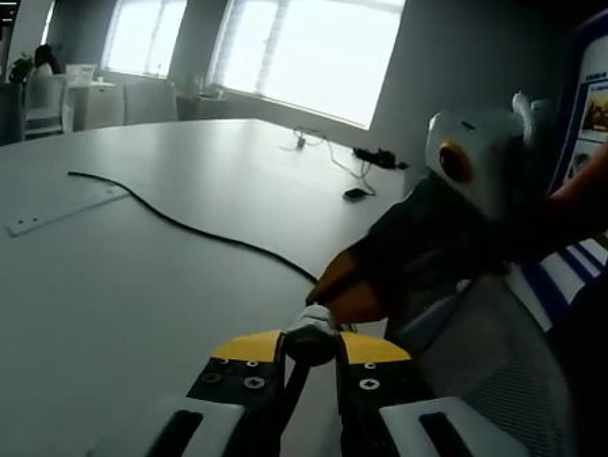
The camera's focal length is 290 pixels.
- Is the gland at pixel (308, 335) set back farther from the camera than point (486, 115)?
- No.
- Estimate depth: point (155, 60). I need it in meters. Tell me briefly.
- In camera coordinates, point (155, 60) has a depth of 3.01 m.
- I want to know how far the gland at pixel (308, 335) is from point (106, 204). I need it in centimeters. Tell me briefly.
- The direct distance between the gland at pixel (308, 335) and point (106, 204) works out to 57 cm.
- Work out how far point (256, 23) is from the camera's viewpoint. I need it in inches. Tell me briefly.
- Point (256, 23) sits 96 in from the camera.
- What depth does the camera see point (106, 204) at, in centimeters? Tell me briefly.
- Point (106, 204) appears at a camera distance of 49 cm.
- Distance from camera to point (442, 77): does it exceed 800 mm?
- Yes.
